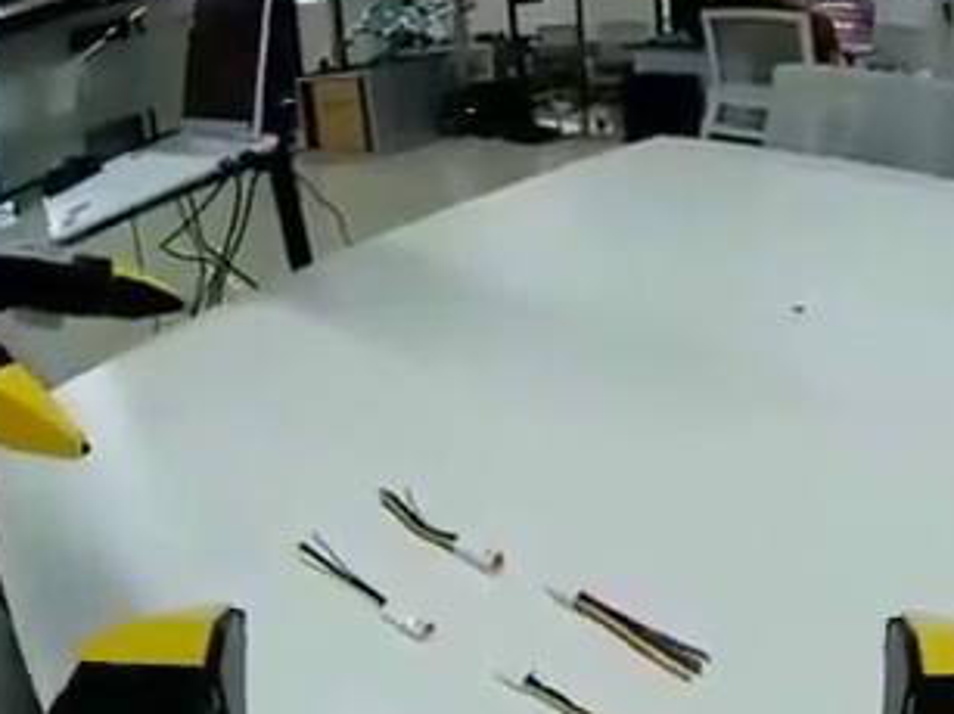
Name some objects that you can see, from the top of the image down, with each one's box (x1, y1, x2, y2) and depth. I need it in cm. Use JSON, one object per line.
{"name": "white office chair", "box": [702, 9, 814, 143], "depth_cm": 235.8}
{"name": "wooden cabinet", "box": [301, 71, 373, 155], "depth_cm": 487.3}
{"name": "wire cable with connector", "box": [547, 587, 712, 680], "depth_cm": 25.8}

